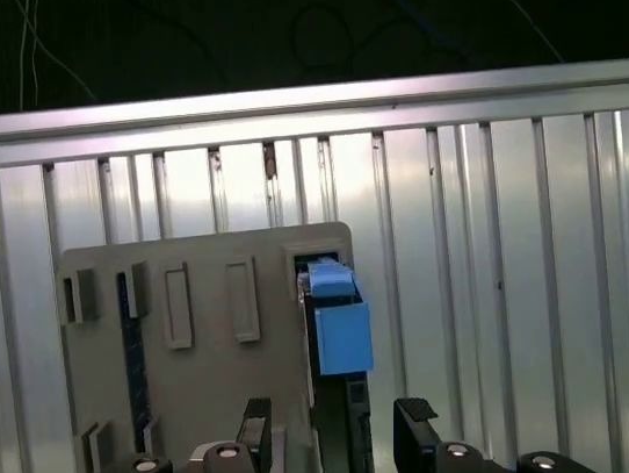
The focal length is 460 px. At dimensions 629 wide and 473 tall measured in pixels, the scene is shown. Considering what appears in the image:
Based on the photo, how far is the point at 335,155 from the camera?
0.338 metres

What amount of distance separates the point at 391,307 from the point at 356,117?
14.2cm

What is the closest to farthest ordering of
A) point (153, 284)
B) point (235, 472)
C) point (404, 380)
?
point (235, 472) → point (153, 284) → point (404, 380)

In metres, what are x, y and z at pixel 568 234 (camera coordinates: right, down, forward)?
(0.189, -0.002, 0.346)

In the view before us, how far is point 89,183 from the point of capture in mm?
329

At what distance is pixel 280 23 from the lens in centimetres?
116.4

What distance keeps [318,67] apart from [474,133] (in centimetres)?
90.9

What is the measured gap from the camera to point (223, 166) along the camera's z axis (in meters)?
0.334

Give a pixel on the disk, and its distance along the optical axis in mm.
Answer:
[339,321], 177 mm

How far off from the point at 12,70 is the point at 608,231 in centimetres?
133.6

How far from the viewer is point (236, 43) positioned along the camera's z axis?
1161 mm

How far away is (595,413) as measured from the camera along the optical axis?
346 mm

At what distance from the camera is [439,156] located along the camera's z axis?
0.346m

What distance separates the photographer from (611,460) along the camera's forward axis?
1.138 ft

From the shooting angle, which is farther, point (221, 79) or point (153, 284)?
point (221, 79)

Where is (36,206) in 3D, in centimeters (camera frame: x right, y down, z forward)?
(-20.1, -2.2, 32.7)

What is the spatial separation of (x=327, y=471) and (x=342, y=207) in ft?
0.639

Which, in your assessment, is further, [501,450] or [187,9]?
[187,9]
